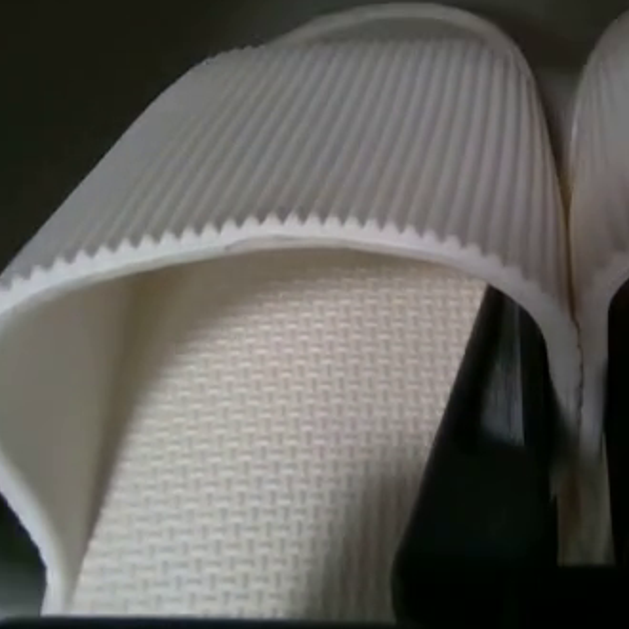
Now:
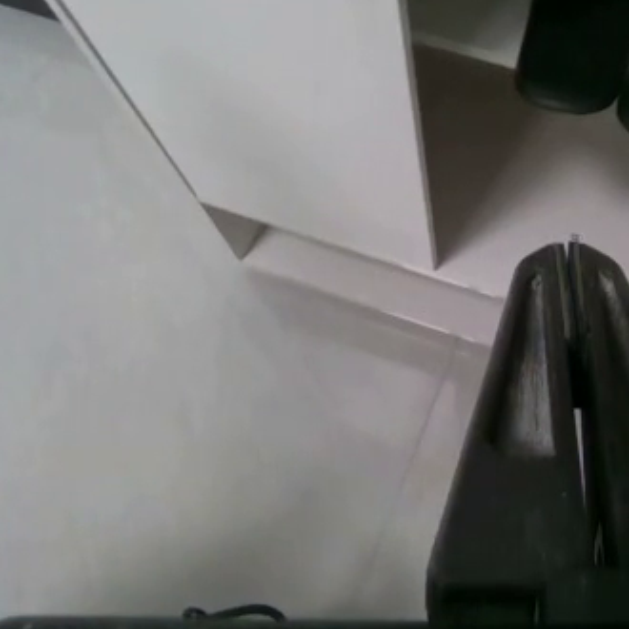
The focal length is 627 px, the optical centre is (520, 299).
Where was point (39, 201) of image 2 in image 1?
out of view
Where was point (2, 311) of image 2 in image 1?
out of view
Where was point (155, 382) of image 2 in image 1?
out of view
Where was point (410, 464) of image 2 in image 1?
out of view
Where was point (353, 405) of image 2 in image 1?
out of view
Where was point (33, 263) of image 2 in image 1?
out of view
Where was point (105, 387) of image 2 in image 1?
out of view
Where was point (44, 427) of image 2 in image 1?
out of view
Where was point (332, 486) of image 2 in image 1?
out of view
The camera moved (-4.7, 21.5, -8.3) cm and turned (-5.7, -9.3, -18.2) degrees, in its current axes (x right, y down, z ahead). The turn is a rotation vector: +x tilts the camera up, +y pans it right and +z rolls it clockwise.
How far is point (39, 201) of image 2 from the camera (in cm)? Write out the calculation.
In image 1: out of view, so can't triangulate
Depth by eye ≈ 81.6 cm
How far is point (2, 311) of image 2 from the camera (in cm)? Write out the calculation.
In image 1: out of view, so can't triangulate
Depth by eye ≈ 73.9 cm
